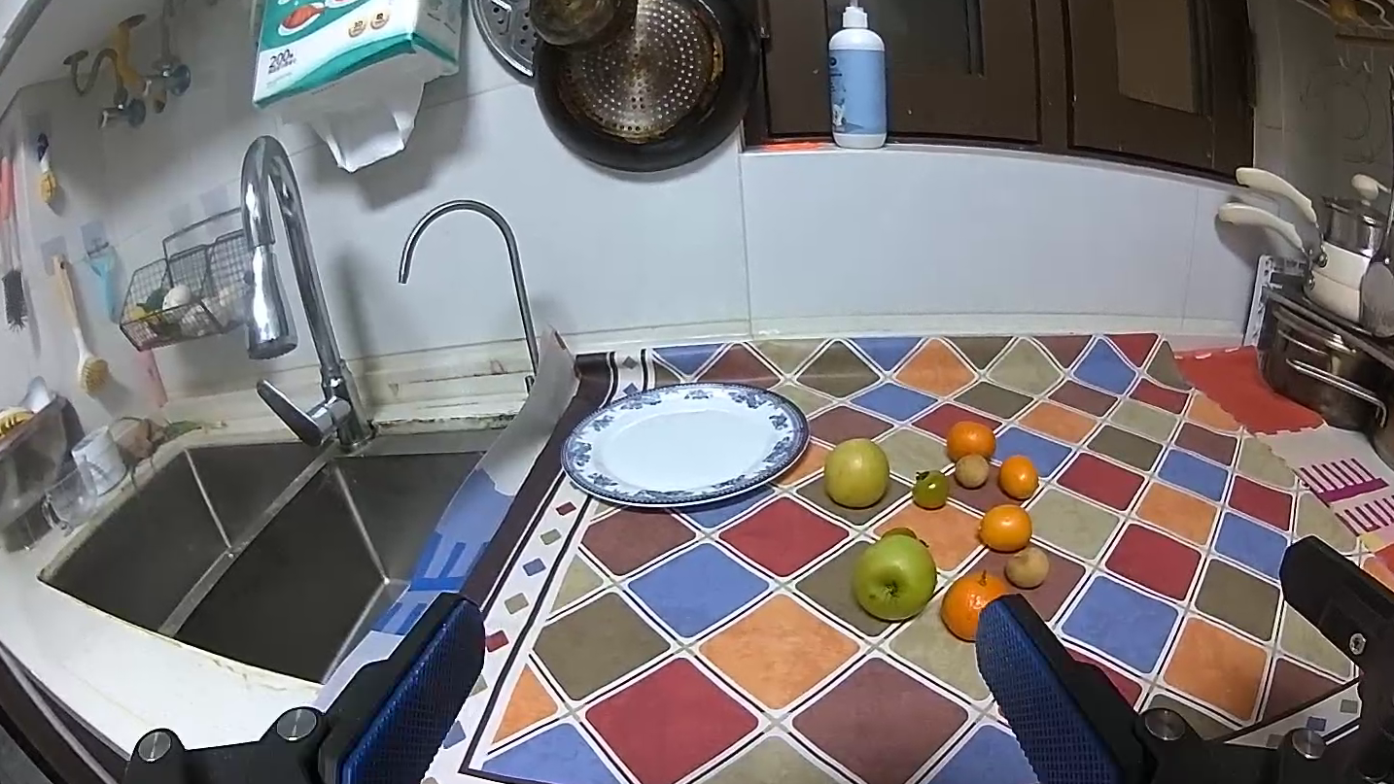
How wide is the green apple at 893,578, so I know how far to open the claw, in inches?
Approximately 2.1 inches.

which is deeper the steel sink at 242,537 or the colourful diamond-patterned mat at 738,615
The steel sink.

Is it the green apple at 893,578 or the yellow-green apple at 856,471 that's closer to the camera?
The green apple.

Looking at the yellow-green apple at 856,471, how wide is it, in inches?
Approximately 2.0 inches.

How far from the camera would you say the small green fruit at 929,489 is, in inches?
Approximately 16.7 inches.

